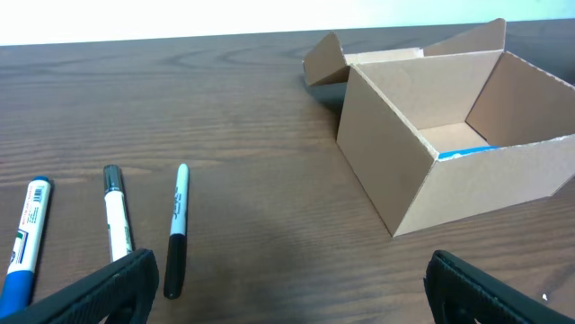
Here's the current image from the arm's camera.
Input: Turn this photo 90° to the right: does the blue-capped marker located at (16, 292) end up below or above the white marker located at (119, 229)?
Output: Above.
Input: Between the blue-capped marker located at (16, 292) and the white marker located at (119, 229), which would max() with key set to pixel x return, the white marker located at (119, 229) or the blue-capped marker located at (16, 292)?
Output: The white marker.
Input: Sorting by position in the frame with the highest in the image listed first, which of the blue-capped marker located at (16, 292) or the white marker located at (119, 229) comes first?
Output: The white marker.
